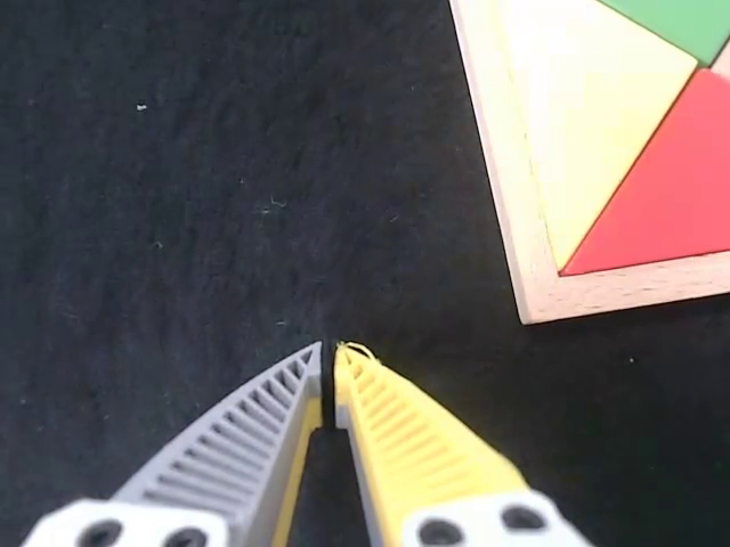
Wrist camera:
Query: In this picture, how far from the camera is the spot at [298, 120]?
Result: 0.146 meters
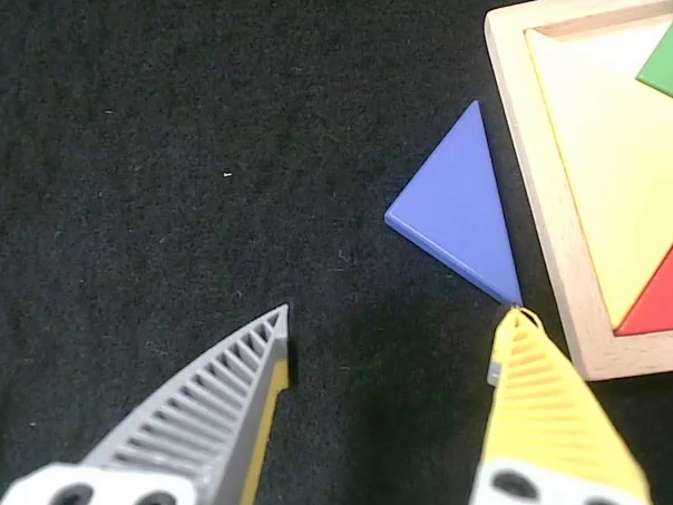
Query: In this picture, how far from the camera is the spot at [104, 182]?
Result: 0.174 meters
